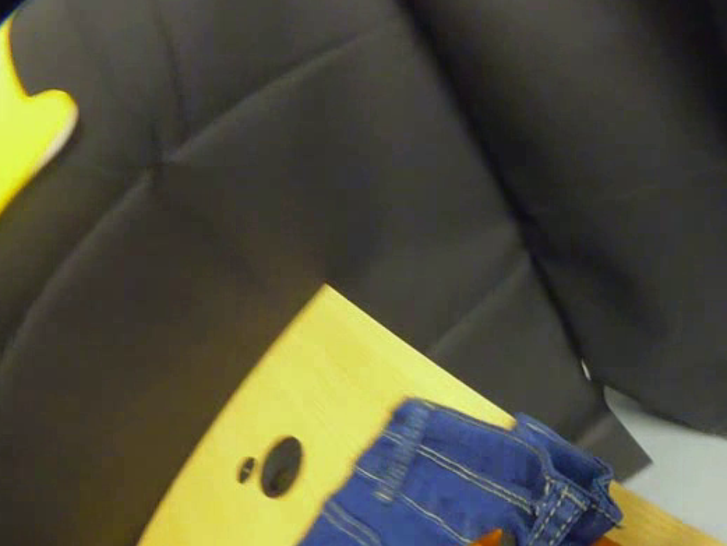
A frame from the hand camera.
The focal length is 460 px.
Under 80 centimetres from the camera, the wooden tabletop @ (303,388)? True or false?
true
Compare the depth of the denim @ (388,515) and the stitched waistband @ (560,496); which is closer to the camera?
the stitched waistband
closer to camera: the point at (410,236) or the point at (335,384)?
the point at (335,384)
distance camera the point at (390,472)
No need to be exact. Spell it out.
nineteen centimetres
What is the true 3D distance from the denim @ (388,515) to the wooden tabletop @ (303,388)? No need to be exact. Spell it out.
fifteen centimetres
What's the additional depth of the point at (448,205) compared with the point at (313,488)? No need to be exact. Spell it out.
twenty-four centimetres
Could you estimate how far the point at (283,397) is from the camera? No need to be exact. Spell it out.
thirty-two centimetres
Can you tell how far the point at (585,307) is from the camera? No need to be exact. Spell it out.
fifty centimetres
